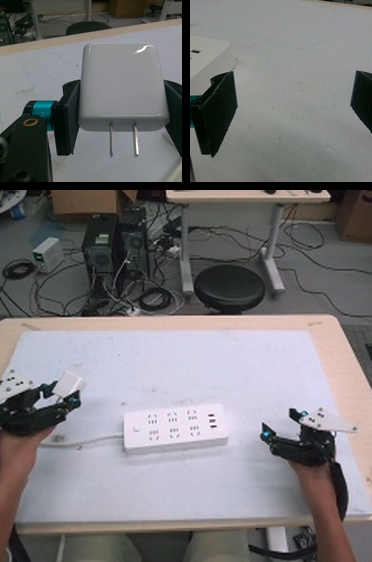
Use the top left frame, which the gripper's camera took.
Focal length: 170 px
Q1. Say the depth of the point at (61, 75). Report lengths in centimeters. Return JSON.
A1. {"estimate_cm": 30.6}

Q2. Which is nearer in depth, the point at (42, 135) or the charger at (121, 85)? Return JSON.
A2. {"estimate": "point at (42, 135)"}

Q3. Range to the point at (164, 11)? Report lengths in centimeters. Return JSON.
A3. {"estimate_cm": 201.8}

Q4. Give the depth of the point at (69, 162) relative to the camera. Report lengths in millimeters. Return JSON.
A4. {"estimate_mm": 189}

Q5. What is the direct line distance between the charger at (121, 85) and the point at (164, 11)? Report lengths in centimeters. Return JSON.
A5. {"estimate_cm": 236.5}

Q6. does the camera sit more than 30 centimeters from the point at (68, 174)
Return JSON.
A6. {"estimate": false}

